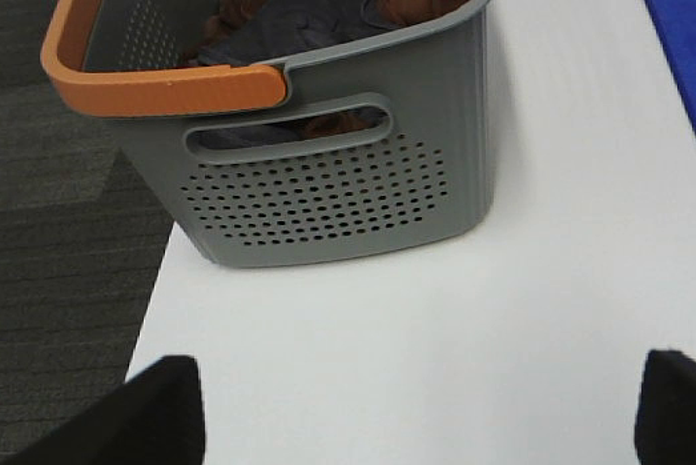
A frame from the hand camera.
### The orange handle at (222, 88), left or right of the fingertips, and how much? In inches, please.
Close to 3.9 in to the left.

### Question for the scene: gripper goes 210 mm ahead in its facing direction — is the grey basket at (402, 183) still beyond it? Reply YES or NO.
YES

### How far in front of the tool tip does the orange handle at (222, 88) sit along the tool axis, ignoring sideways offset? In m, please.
Approximately 0.245 m.

